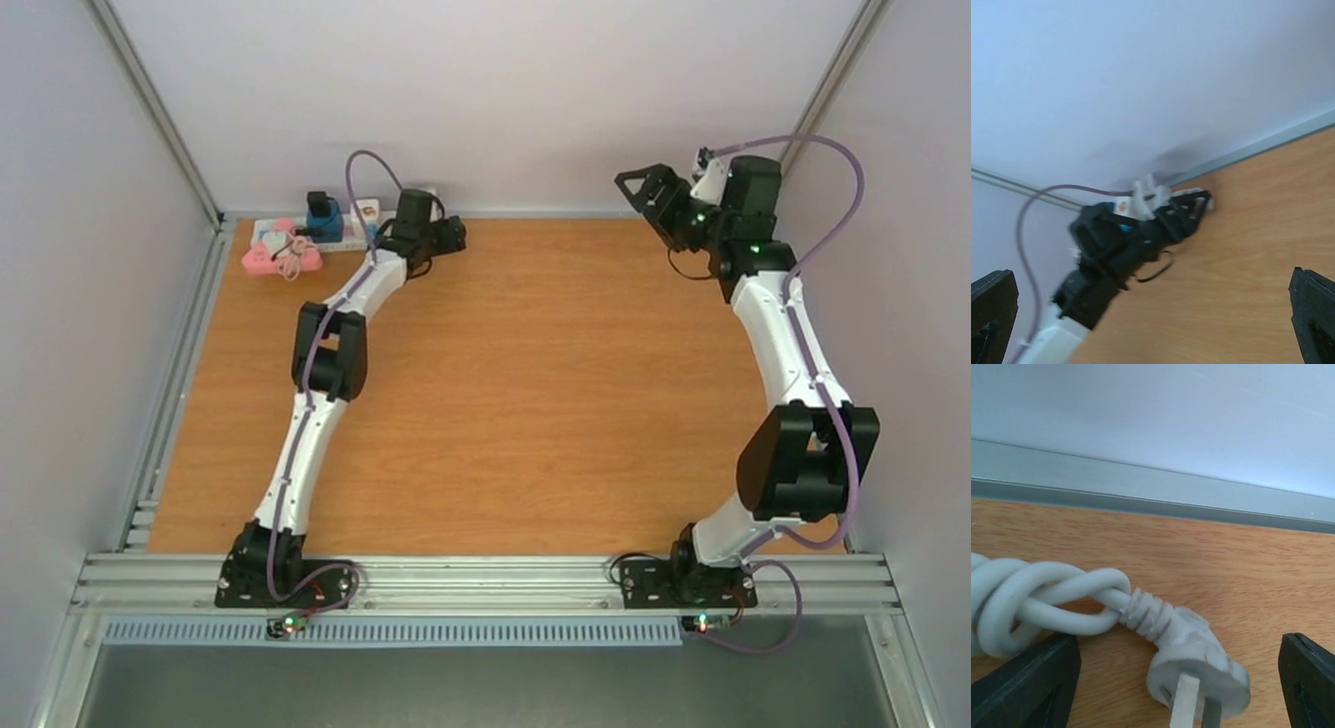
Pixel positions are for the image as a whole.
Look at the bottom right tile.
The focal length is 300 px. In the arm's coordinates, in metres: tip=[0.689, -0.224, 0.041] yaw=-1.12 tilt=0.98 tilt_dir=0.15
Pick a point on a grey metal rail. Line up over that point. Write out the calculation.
Grey metal rail: at (1180, 496)
Going straight down, the gripper lands at: (1179, 648)
Gap right in the picture ≈ 0.011 m
Gap up in the picture ≈ 0.080 m
Picture right, in the arm's axes = (cos(yaw), sin(yaw)) = (cos(-1.12), sin(-1.12)) = (0.436, -0.900)
Picture up, in the arm's axes = (-sin(yaw), cos(yaw)) = (0.900, 0.436)
Move = gap right × picture right + gap up × picture up = 0.011 × (0.436, -0.900) + 0.080 × (0.900, 0.436) = (0.077, 0.025) m
New position = tip + move = (0.689, -0.224) + (0.077, 0.025) = (0.766, -0.199) m
Length of the move = √(0.077² + 0.025²) = 0.081 m
Lined up before moving (within 0.02 m)? 0.081 ≥ 0.02, so no
